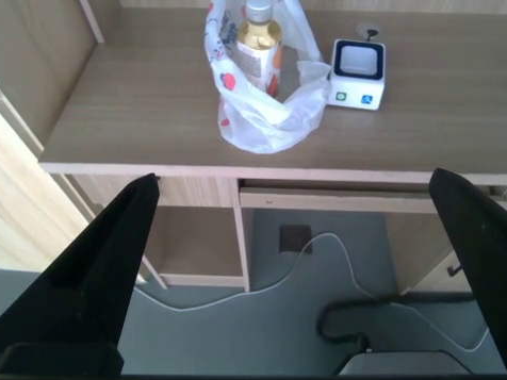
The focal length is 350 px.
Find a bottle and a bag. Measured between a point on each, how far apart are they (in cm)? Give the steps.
Bottle: pixel (258, 37), depth ≈ 51.9 cm
Bag: pixel (265, 126), depth ≈ 51.5 cm
Offset in the image plane ≈ 13.2 cm
Depth offset = 51.9 - 51.5 = 0.4 cm
Straight-line distance = √(offset in the image plane² + depth offset²) = √(13.2² + 0.4²) = 13.2 cm
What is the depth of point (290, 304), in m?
1.140
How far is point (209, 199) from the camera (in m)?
0.666
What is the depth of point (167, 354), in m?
1.054
